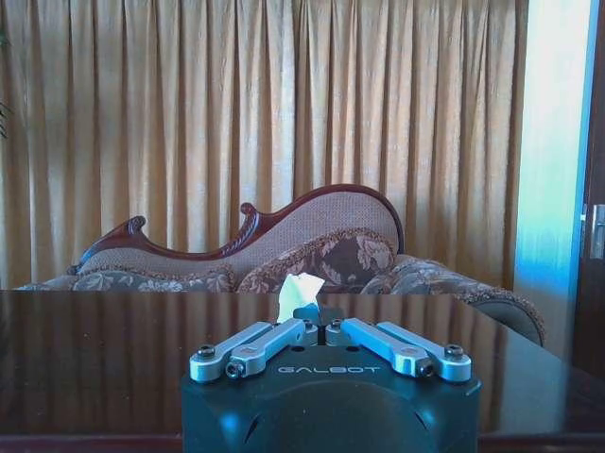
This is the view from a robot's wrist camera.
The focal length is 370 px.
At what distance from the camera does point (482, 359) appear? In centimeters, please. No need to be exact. around 45 centimeters
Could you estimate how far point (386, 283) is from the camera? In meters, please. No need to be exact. around 1.41 meters
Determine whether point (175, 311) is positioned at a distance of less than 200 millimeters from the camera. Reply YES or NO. NO
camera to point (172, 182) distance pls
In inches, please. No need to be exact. around 94 inches
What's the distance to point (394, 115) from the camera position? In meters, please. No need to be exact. around 2.47 meters
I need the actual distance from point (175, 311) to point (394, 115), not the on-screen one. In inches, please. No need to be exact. around 88 inches
